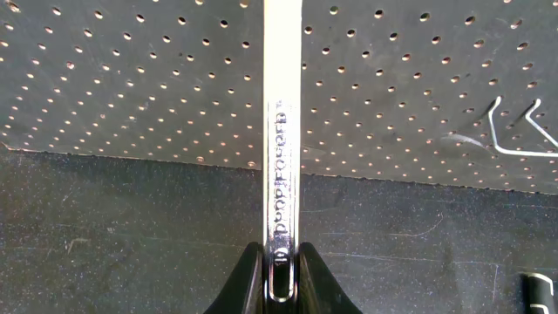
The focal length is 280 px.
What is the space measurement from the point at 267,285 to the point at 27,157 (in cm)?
34.1

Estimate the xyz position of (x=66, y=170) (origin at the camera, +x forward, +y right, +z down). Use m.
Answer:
(0.293, -0.216, 0.013)

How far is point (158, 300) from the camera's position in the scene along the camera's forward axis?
24.0 cm

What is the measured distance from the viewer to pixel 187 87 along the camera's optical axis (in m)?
0.22

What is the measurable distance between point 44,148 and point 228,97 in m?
0.23

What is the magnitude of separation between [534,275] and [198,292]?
0.29m

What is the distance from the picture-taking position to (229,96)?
22.0cm

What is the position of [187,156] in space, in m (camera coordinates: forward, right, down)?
(0.289, -0.087, -0.001)

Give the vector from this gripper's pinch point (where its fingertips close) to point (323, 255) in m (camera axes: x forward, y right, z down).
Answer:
(0.163, 0.046, 0.055)

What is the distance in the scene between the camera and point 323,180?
0.966ft

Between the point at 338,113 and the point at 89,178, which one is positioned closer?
the point at 338,113

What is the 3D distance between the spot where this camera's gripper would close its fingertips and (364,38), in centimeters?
14.5

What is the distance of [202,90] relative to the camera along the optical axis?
21.7 centimetres

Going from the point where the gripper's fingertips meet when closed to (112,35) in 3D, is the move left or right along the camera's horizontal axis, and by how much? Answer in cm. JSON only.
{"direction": "left", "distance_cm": 10.6}

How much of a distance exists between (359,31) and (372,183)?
0.554 ft

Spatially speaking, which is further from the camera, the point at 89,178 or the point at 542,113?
the point at 89,178

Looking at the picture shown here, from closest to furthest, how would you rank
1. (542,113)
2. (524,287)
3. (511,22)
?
1. (511,22)
2. (542,113)
3. (524,287)

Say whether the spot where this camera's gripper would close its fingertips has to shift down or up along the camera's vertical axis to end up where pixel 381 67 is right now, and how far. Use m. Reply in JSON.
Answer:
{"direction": "up", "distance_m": 0.096}

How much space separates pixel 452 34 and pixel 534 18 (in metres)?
0.04

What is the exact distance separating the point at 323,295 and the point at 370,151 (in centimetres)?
21.5

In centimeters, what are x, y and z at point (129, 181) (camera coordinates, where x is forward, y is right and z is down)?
(28.9, -14.8, 2.5)

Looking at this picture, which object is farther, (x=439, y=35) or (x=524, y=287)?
(x=524, y=287)

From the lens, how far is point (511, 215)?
0.28 metres

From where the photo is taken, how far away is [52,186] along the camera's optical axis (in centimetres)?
28.5

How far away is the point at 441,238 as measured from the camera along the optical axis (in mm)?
269

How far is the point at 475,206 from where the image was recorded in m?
0.28

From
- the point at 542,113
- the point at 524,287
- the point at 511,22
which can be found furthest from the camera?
the point at 524,287
